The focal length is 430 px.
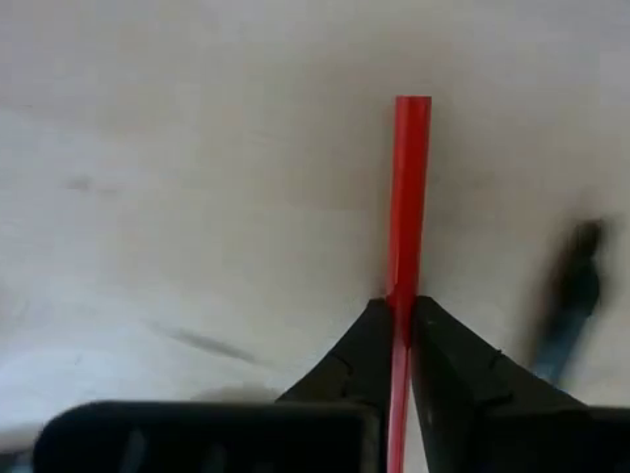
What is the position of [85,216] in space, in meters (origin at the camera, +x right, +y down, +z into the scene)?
(-0.057, -0.005, 0.111)

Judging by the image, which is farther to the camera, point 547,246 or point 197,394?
point 197,394

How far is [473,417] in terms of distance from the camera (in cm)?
5.8

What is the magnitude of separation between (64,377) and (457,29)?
0.14 metres

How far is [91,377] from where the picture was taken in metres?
0.13

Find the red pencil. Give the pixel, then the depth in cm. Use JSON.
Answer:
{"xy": [404, 197], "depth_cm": 9.5}

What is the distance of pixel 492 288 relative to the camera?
10.7cm

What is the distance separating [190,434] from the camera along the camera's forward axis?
0.04m

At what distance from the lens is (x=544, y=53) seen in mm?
88

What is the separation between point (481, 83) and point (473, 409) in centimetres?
6.9

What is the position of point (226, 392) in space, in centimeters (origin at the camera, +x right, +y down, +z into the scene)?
(-2.5, 4.5, 12.5)

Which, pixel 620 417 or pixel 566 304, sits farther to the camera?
pixel 566 304

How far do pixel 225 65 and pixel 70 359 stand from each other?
3.67 inches

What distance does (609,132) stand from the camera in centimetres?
9.2

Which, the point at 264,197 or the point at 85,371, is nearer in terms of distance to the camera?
the point at 264,197

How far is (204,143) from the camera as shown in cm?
10.2

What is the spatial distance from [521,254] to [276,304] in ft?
0.21

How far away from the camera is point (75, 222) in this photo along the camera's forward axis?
0.11m
